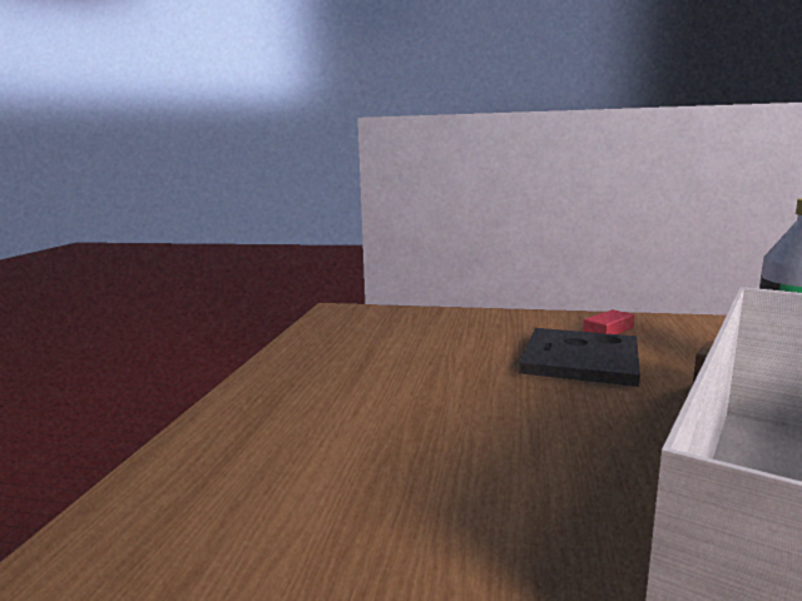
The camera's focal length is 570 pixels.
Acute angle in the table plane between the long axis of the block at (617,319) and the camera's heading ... 51°
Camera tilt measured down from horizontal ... 15°
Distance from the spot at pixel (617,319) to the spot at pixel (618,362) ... 12.9cm
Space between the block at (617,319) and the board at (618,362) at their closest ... 1.3cm
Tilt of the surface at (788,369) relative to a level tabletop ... 90°
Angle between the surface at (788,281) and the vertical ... 0°
